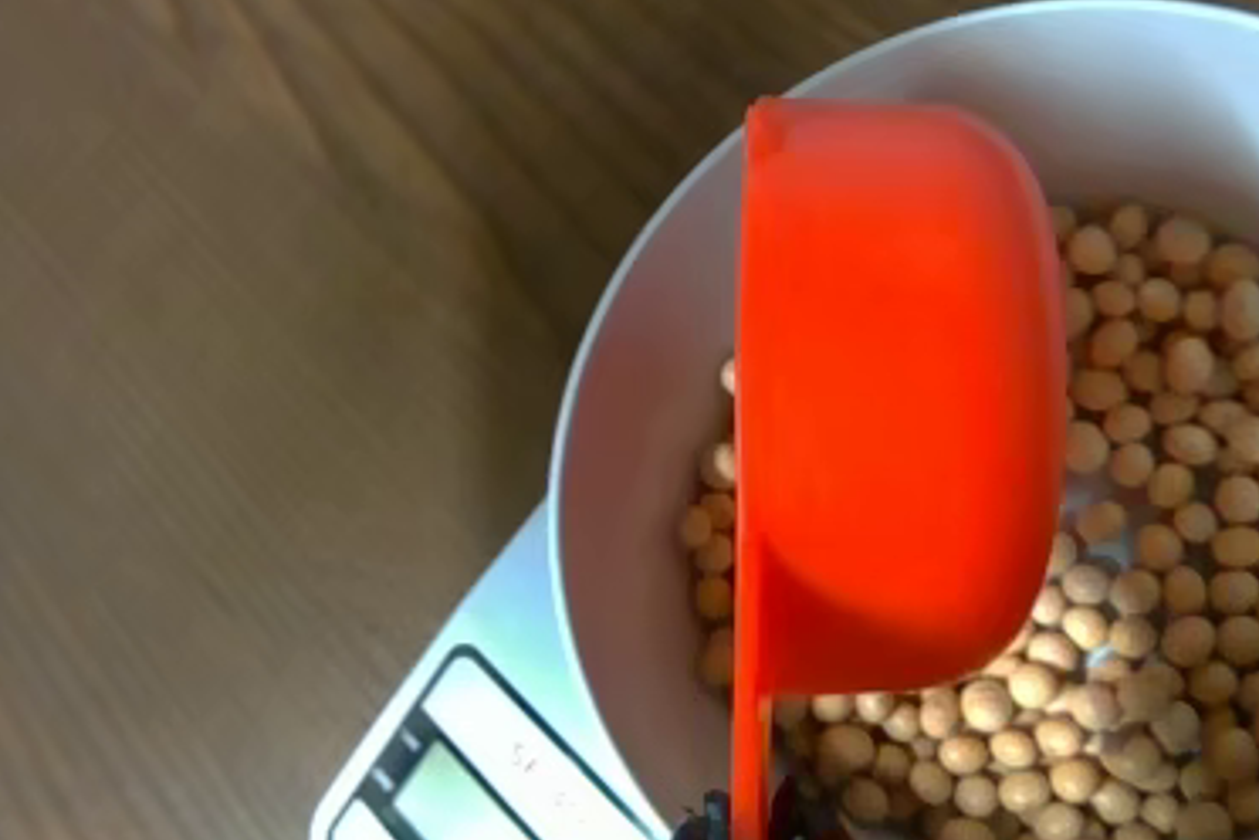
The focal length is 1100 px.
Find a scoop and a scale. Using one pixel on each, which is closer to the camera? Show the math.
Scoop: pixel (901, 286), depth ≈ 9.3 cm
Scale: pixel (489, 834), depth ≈ 21.0 cm
Comparison: 9.3 < 21.0
Closer: scoop
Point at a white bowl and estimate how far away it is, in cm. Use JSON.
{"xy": [1182, 106], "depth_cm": 14.2}
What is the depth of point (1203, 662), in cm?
15.0
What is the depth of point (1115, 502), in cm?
15.6
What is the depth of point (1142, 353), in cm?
15.7
